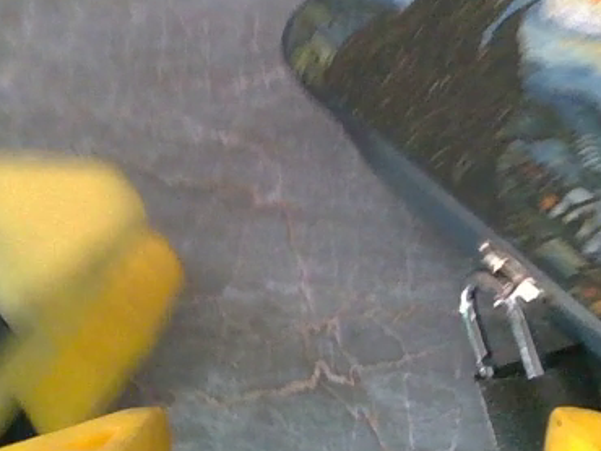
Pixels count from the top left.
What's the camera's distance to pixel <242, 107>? Looks like 10.1 inches.
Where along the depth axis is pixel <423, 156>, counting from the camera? About 5.7 inches.
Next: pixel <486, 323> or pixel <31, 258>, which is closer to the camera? Pretty sure it's pixel <31, 258>.
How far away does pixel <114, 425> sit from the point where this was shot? It's roughly 3.4 inches from the lens.
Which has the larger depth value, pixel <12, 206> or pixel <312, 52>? Pixel <312, 52>, I'd say.
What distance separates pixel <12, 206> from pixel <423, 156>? Around 3.4 inches.
